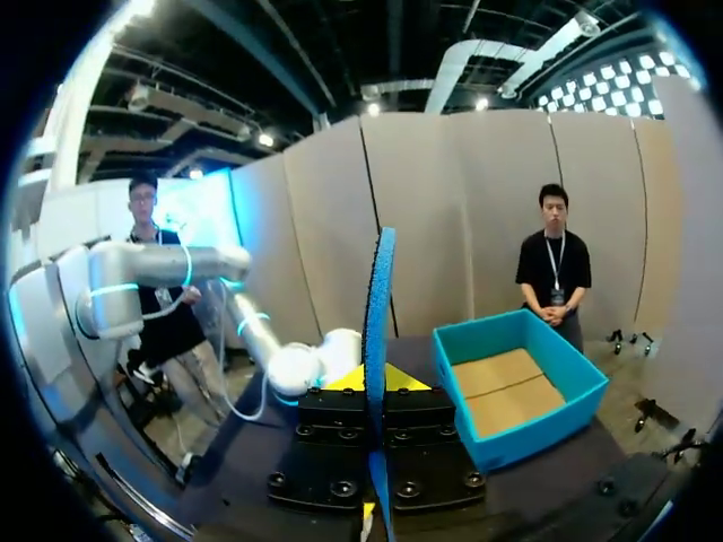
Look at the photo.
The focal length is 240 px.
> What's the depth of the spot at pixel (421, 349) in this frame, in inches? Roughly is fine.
Maybe 30 inches.
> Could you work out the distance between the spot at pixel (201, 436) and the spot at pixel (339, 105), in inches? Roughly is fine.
It's about 240 inches.
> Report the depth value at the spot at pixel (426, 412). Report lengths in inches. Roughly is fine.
Estimated at 3 inches.
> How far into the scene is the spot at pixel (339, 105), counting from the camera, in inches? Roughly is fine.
The camera is 171 inches from the spot at pixel (339, 105).
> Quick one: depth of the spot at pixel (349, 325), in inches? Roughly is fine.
75 inches or so.
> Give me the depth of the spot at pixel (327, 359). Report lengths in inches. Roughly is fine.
17 inches.
